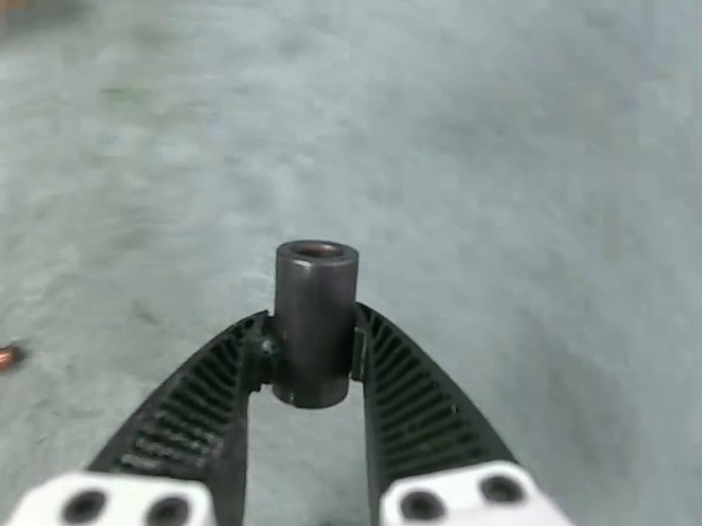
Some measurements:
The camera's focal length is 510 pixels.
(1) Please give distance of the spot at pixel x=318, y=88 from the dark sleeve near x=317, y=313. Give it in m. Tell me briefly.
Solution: 0.149 m
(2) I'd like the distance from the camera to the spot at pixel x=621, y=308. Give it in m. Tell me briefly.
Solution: 0.242 m, roughly.
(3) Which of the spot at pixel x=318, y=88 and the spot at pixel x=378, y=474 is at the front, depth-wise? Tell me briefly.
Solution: The spot at pixel x=378, y=474, it seems.
